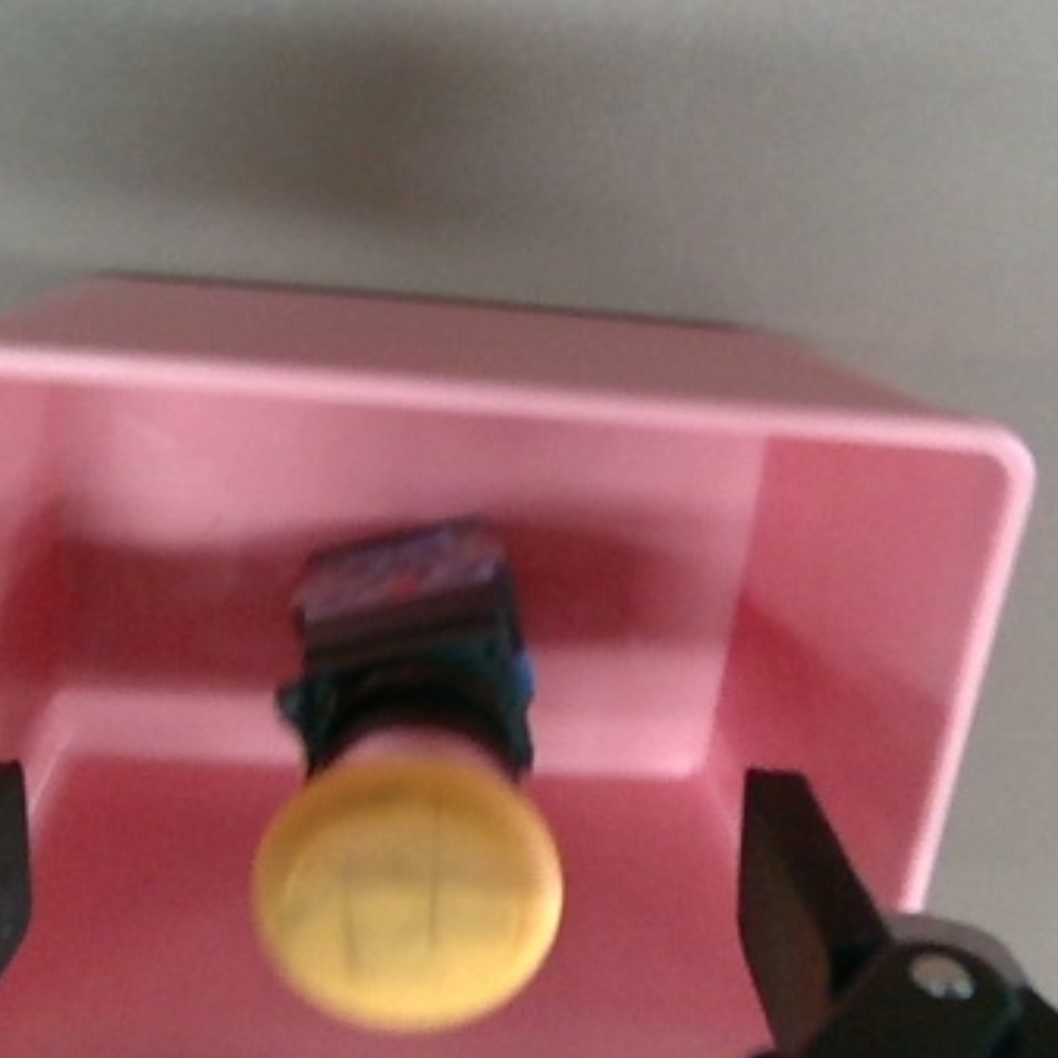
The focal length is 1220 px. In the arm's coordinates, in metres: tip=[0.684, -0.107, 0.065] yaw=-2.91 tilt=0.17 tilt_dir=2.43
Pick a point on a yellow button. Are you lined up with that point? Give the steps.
Yellow button: at (406, 890)
Where the gripper would land: (395, 801)
Error right in the image ≈ 0.001 m
Error up in the image ≈ -0.002 m
Image right, in the arm's axes = (cos(yaw), sin(yaw)) = (cos(-2.91), sin(-2.91)) = (-0.973, -0.230)
Image up, in the arm's axes = (-sin(yaw), cos(yaw)) = (0.230, -0.973)
Move = error right × image right + error up × image up = 0.001 × (-0.973, -0.230) + (-0.002) × (0.230, -0.973) = (-0.001, 0.002) m
Goal = tip + move = (0.684, -0.107) + (-0.001, 0.002) = (0.683, -0.105) m
Length of the move = √((-0.001)² + 0.002²) = 0.002 m
Lined up (within 0.02 m)? 0.002 < 0.02, so yes
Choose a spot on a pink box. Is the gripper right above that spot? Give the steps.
Pink box: at (877, 541)
Where the gripper would land: (395, 801)
Error right in the image ≈ 0.076 m
Error up in the image ≈ 0.023 m
Image right, in the arm's axes = (cos(yaw), sin(yaw)) = (cos(-2.91), sin(-2.91)) = (-0.973, -0.230)
Image up, in the arm's axes = (-sin(yaw), cos(yaw)) = (0.230, -0.973)
Move = error right × image right + error up × image up = 0.076 × (-0.973, -0.230) + 0.023 × (0.230, -0.973) = (-0.069, -0.040) m
Goal = tip + move = (0.684, -0.107) + (-0.069, -0.040) = (0.615, -0.147) m
Length of the move = √((-0.069)² + (-0.040)²) = 0.080 m
Lined up (within 0.02 m)? 0.080 ≥ 0.02, so no
